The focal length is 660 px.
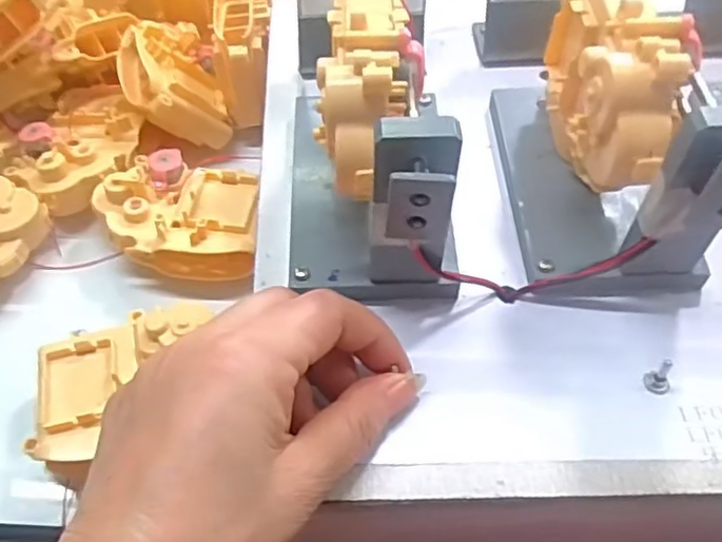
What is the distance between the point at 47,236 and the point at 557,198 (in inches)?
10.84

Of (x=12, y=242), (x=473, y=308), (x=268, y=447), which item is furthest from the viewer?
(x=12, y=242)

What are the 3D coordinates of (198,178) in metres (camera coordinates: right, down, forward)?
(-0.091, -0.050, 0.371)

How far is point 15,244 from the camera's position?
1.117ft

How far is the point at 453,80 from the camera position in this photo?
14.25 inches

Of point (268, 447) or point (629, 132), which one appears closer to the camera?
point (268, 447)

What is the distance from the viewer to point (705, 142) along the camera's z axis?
0.218 meters

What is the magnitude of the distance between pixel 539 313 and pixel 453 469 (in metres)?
0.075

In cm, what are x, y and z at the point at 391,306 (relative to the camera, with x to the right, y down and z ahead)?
(1.2, 1.5, 26.7)

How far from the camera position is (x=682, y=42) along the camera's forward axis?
24.8cm

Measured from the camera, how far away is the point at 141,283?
357 mm

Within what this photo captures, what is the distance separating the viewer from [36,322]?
34.4 centimetres

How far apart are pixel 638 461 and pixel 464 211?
12.9 cm

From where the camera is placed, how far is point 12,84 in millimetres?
390

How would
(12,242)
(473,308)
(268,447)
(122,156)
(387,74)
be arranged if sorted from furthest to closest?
(122,156) → (12,242) → (473,308) → (387,74) → (268,447)

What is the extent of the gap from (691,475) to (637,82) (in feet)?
0.446

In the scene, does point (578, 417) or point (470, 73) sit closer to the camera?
point (578, 417)

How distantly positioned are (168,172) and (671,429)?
274 millimetres

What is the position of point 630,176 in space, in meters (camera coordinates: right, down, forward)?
(0.096, -0.033, 0.248)

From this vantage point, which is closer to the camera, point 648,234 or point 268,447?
point 268,447

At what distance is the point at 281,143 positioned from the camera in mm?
329

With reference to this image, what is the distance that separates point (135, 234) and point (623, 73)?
240 mm

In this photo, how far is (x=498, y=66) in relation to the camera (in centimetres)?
37.0
